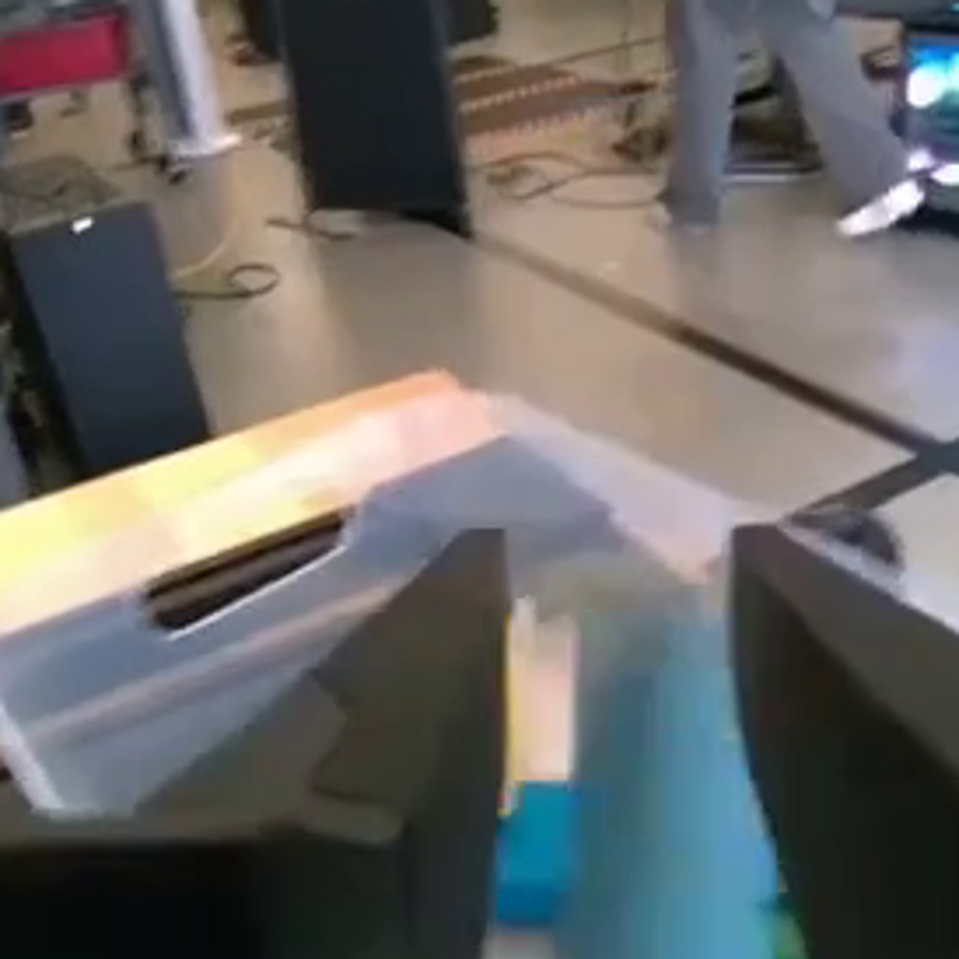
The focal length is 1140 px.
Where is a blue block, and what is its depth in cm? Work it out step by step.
Location: (540, 827)
Endpoints: (535, 785), (535, 925)
Size in the image = 925 - 785 = 140 px
True size ≈ 3.1 cm
Depth = focal length * true size / size in the image = 1140 * 3.1 / 140 = 25.2 cm
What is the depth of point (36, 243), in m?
1.837
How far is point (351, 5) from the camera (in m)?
3.239
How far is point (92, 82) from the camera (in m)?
3.779
